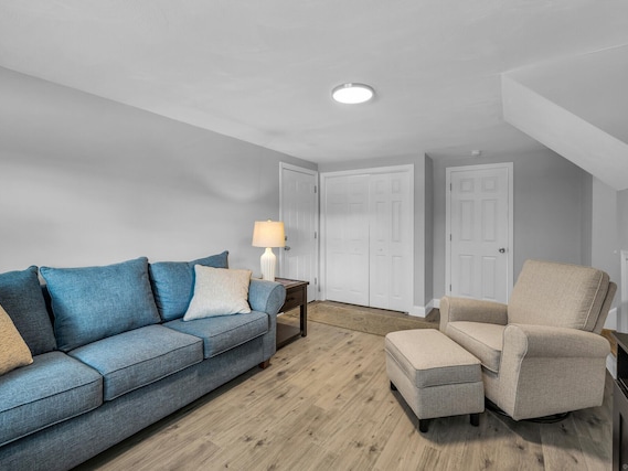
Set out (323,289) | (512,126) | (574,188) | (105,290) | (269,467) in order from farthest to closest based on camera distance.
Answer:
(323,289) → (574,188) → (512,126) → (105,290) → (269,467)

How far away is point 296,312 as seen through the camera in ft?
13.1

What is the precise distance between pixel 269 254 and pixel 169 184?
44.6 inches

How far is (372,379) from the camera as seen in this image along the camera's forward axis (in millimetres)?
2348

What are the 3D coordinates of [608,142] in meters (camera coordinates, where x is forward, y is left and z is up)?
(1.68, -1.71, 0.54)

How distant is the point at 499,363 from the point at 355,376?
1.07 metres

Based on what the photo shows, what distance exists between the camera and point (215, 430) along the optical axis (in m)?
1.82

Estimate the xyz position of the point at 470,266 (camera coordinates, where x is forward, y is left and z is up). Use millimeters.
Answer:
(3998, -2120, -417)

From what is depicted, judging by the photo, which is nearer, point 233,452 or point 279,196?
point 233,452

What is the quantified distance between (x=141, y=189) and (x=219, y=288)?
3.46 ft

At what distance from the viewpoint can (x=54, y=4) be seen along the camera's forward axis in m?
1.36

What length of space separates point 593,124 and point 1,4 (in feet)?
9.55

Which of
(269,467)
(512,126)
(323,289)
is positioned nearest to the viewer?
(269,467)

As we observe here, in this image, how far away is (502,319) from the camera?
2.31m

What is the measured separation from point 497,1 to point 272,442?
7.83ft

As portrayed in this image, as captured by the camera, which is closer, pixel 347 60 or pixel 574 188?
pixel 347 60

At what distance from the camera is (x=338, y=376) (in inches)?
94.8

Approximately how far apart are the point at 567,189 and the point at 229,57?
390 cm

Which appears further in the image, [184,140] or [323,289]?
[323,289]

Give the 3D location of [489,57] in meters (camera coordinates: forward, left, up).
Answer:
(1.62, -0.96, 0.97)

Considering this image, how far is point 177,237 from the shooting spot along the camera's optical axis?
9.33 ft

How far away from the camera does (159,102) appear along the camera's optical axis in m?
2.39

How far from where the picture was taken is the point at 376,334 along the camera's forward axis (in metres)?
3.29
